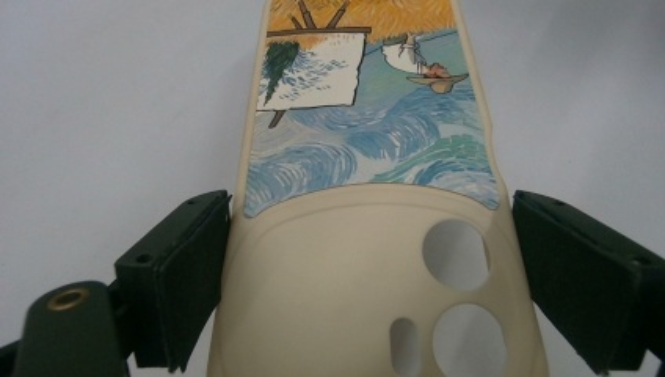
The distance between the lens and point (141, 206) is 6.1 inches.
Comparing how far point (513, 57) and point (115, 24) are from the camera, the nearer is point (513, 57).
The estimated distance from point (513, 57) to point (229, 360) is 7.9 inches.
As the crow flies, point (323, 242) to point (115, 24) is 9.2 inches.
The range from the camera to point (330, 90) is 4.0 inches.
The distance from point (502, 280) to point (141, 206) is 5.9 inches.
